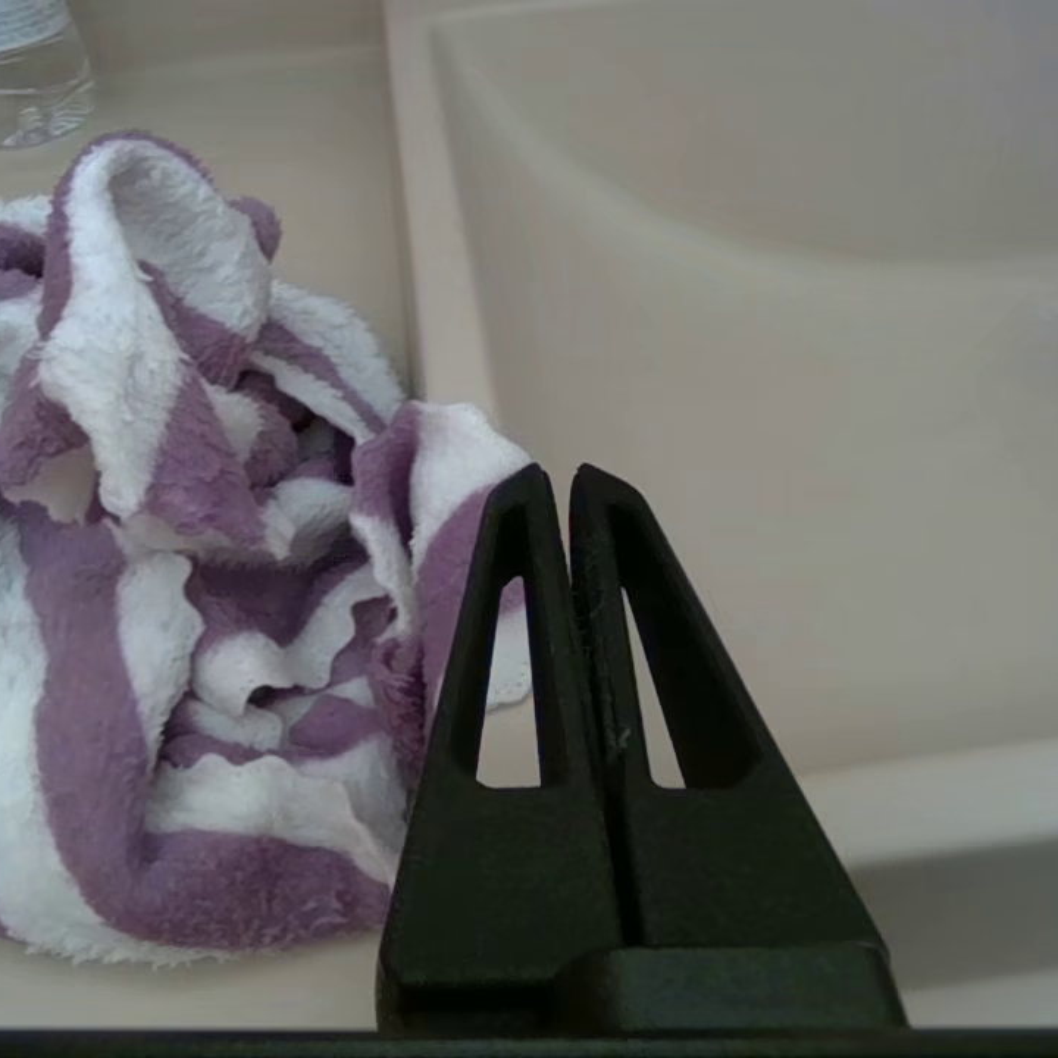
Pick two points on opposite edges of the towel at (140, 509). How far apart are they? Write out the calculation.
Real size ≈ 14.6 cm
Edges: (5, 936), (239, 199)
Size in pixels = √((239 − 5)² + (936 − 199)²) = 773 px
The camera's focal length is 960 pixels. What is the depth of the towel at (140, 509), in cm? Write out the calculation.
Distance from the camera = focal length × real size / size in pixels = 960 × 14.6 / 773 = 18.1 cm
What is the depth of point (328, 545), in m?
0.21
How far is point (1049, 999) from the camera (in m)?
0.17
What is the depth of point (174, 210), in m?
0.18
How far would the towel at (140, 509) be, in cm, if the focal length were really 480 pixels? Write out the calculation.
Distance from the camera = focal length × real size / size in pixels = 480 × 14.6 / 773 = 9.1 cm
